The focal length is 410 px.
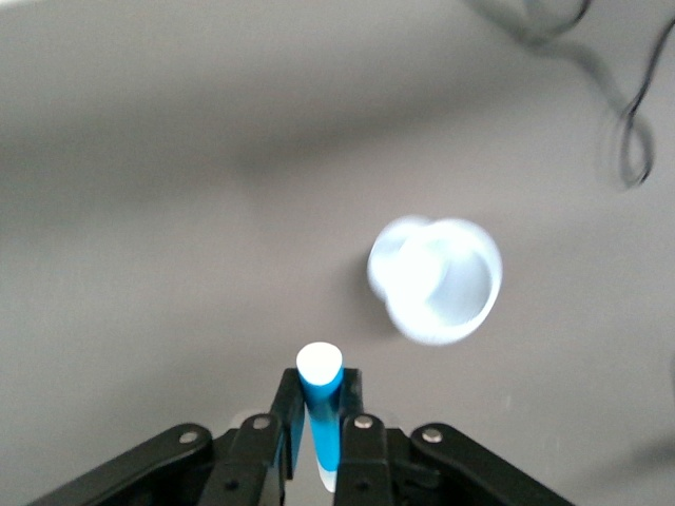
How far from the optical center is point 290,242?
39.0 centimetres

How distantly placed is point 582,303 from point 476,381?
147mm

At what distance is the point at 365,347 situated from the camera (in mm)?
415

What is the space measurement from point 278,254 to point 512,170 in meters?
0.250

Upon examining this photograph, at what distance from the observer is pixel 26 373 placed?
1.207 feet

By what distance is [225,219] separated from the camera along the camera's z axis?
378 millimetres

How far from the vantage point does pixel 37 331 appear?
14.36 inches

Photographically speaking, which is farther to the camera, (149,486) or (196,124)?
(196,124)

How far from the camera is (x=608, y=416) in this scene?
0.474m

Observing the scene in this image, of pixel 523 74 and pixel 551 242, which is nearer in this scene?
pixel 523 74

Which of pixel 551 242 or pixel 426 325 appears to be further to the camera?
pixel 551 242

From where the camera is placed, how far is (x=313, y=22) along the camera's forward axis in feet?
1.207

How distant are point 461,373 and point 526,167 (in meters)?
0.227

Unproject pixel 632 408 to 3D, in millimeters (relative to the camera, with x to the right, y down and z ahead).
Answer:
(345, 182, 477)

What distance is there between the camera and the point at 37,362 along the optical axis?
0.368 meters

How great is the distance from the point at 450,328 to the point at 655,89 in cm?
35.2

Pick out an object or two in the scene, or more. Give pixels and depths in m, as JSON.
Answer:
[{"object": "blue marker", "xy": [320, 407], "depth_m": 0.146}, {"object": "white cup", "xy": [435, 280], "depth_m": 0.406}]

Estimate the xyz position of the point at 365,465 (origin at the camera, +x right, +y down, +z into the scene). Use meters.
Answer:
(0.006, 0.048, 0.093)
